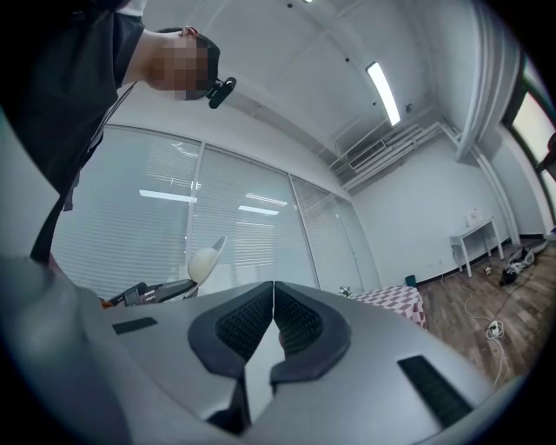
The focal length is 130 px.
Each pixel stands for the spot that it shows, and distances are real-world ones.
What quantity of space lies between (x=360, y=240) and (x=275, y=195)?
2.11 metres

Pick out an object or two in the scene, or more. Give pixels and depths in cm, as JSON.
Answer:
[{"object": "plate", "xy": [206, 259], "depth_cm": 24.5}]

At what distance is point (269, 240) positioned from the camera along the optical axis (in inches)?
43.31

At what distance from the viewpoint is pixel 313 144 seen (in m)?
2.69

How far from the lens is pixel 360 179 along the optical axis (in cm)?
286.5

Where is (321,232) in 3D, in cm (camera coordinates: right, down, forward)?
(57.4, 18.0, 163.2)

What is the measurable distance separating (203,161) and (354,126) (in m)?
2.94

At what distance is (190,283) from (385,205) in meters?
3.71

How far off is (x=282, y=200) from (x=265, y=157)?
24.32 inches

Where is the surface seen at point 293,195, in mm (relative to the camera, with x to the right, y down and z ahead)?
(198, -290, 1601)

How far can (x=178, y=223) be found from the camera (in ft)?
2.33

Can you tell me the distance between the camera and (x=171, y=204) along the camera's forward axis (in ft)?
2.38

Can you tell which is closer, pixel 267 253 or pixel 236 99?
pixel 267 253

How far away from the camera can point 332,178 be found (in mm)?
2912

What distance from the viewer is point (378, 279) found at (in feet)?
7.54

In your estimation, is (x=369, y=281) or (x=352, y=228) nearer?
(x=369, y=281)

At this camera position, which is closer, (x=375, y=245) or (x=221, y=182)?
(x=221, y=182)

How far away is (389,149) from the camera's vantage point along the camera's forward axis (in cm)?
212.4
